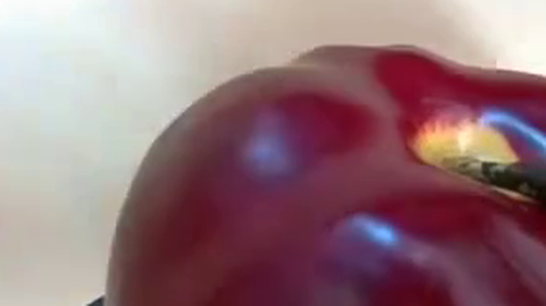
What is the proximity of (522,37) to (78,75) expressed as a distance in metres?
0.09

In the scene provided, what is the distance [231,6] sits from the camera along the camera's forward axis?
0.384 feet

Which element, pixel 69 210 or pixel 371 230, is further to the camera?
pixel 69 210

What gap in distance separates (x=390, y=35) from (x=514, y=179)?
6.4 centimetres

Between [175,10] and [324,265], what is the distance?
7.4cm

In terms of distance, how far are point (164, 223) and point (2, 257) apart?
77 millimetres

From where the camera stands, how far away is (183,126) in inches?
2.91

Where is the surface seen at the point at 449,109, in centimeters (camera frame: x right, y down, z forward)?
(1.9, -0.5, 6.6)

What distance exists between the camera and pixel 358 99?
6.5cm

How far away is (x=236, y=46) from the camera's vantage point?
119 mm

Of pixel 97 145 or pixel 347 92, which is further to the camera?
pixel 97 145

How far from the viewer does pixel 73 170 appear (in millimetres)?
125

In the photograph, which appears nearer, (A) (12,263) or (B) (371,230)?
(B) (371,230)

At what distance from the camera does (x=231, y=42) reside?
0.390 feet

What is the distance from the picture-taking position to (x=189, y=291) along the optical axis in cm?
6.3

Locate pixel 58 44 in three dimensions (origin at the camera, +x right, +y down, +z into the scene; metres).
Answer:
(-0.039, -0.020, 0.118)

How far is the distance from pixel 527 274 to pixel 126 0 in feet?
0.29

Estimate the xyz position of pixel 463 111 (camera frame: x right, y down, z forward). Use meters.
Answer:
(0.021, -0.004, 0.066)

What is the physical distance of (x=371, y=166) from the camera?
5.9 cm

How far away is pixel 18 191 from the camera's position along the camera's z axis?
0.13 m

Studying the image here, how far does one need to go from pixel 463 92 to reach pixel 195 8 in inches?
2.50
